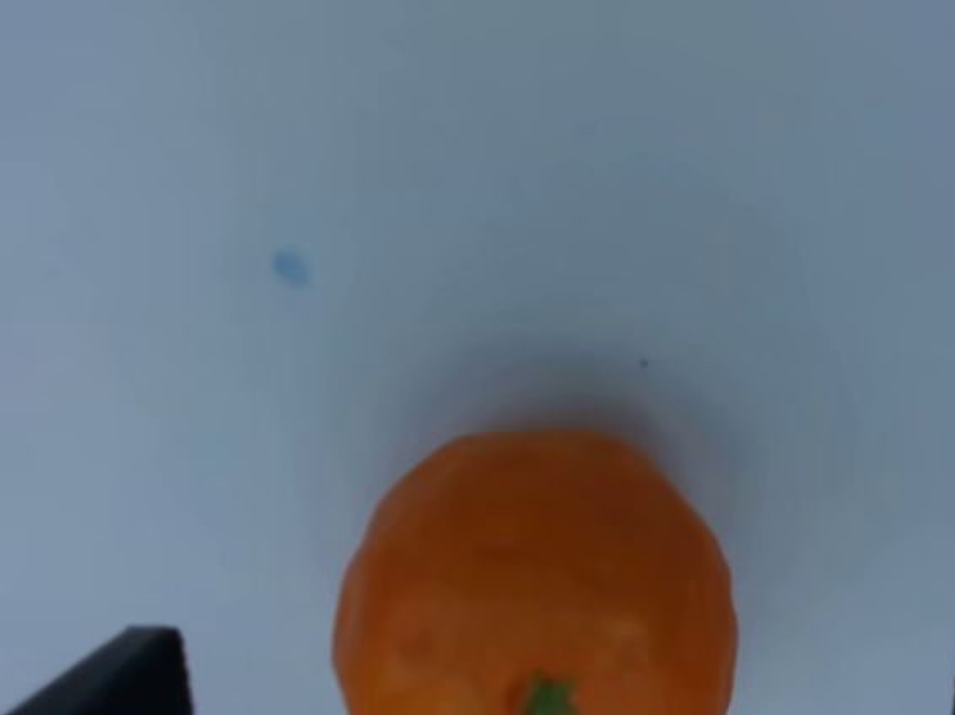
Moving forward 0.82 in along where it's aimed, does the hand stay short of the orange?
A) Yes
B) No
A
